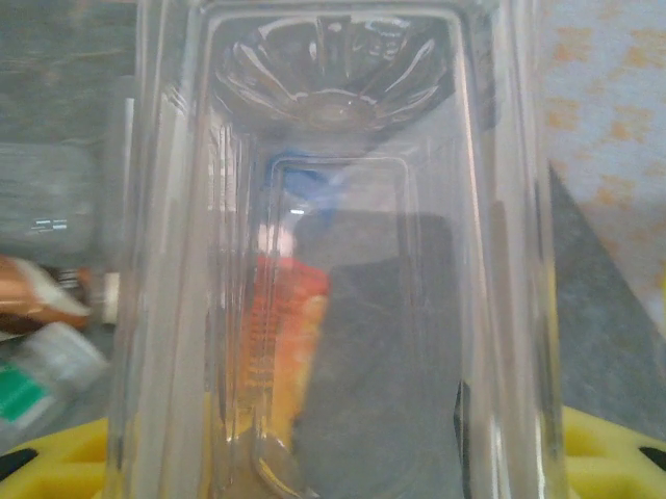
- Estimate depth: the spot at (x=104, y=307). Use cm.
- 24.2cm
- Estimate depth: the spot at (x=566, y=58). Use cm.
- 59.4cm
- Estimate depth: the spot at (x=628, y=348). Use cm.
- 50.8cm
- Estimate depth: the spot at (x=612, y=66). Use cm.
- 55.1cm
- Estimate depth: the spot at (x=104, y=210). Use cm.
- 24.6cm
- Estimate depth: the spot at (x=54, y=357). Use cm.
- 20.9cm
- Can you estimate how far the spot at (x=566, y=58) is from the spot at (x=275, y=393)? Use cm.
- 64.8cm
